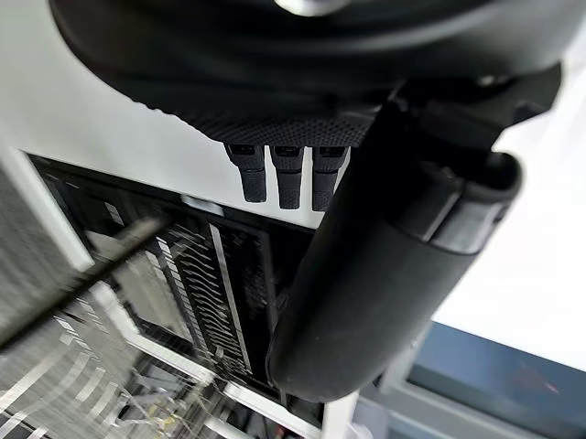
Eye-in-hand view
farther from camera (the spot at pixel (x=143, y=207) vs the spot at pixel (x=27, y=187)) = spot at pixel (x=27, y=187)
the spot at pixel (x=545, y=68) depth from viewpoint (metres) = 0.041
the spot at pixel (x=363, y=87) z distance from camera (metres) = 0.045
